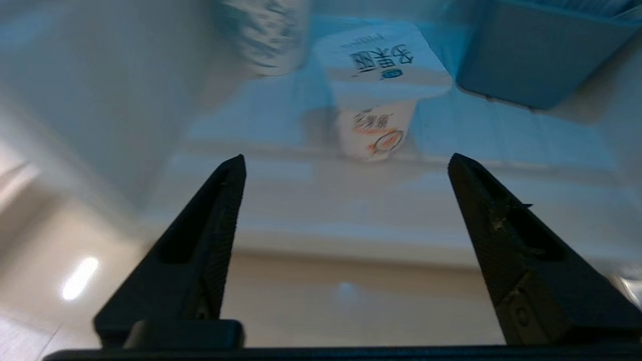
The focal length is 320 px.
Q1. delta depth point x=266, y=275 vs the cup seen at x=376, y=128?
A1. 38 millimeters

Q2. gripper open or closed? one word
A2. Open

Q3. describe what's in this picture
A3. A black two-finger gripper faces a white compartment holding a small white cup with a printed peel-off lid, a patterned white container and a blue bin.

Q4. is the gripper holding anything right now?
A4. No, nothing's between the fingers.

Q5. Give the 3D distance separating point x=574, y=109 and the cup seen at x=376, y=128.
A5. 160 millimeters

